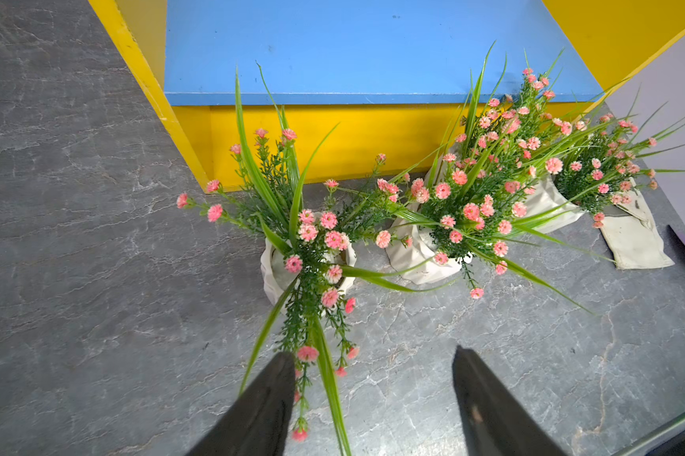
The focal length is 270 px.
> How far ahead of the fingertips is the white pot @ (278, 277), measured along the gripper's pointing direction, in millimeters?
It's 122 millimeters.
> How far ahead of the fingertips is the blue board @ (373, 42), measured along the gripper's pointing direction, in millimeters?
It's 257 millimeters.
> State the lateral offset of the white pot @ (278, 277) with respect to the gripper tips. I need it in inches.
Should be 3 inches left.
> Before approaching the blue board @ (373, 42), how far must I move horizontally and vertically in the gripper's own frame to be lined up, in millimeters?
The gripper should go 3 millimeters right and 113 millimeters up.
